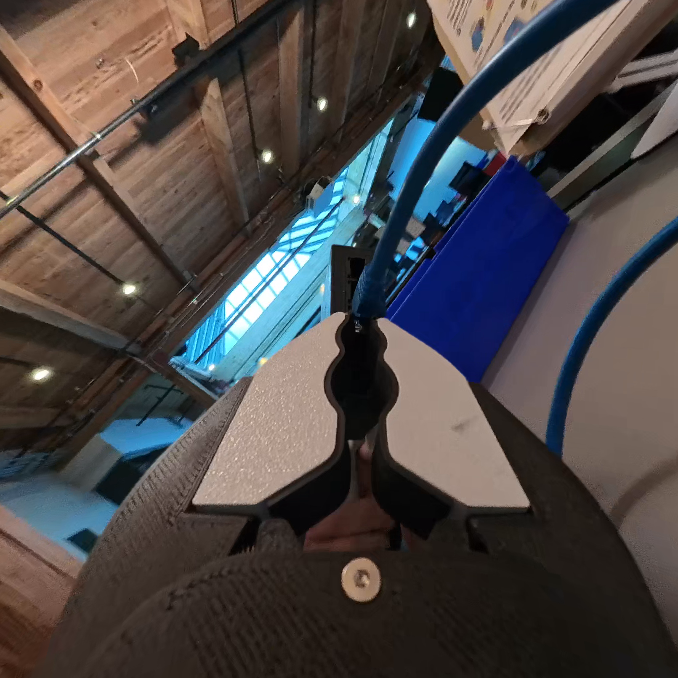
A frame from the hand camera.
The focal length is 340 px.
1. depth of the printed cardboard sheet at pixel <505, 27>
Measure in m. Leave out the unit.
0.31
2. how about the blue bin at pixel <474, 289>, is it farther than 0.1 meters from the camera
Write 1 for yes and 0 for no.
1
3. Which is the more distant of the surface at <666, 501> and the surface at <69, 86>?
surface at <69, 86>
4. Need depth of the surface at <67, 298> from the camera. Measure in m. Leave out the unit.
3.82
